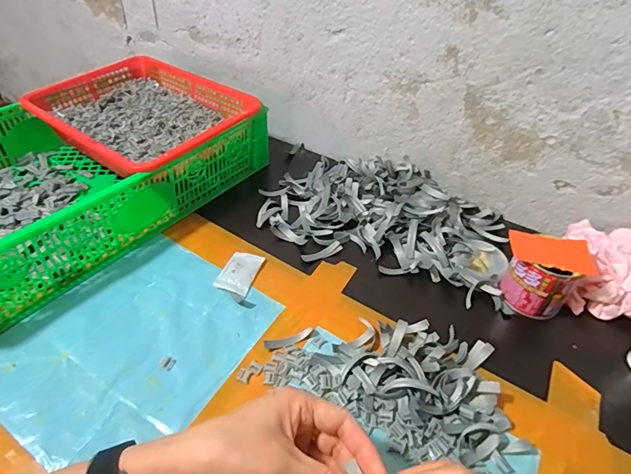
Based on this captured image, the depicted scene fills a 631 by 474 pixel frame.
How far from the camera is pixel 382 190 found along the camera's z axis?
573 mm

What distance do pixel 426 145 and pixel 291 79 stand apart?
0.802ft

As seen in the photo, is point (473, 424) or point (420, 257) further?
point (420, 257)

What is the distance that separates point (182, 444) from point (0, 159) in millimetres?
547

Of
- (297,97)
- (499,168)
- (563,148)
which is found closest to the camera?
(563,148)

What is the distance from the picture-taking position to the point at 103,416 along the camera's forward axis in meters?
0.358

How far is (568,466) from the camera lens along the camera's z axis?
368mm

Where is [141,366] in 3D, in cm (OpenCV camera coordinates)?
(-16.8, 12.5, 39.6)

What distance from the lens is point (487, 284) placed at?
0.501 meters

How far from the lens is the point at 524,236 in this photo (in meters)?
0.466

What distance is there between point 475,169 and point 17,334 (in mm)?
597

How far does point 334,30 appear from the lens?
590 millimetres

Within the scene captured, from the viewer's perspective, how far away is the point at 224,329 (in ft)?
1.430

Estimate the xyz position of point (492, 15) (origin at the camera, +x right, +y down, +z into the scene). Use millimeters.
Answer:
(205, -258, 483)

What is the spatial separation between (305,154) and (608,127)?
0.421 m

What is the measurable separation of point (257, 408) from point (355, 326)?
18.9 cm

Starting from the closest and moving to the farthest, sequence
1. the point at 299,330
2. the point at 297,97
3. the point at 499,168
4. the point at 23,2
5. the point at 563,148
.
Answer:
the point at 299,330 → the point at 563,148 → the point at 499,168 → the point at 297,97 → the point at 23,2

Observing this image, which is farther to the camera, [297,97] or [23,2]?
[23,2]

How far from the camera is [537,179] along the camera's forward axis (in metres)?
0.565

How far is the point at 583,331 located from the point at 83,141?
2.064 ft

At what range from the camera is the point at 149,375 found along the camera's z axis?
1.280ft

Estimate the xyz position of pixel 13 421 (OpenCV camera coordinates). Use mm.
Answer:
(-258, 158, 347)
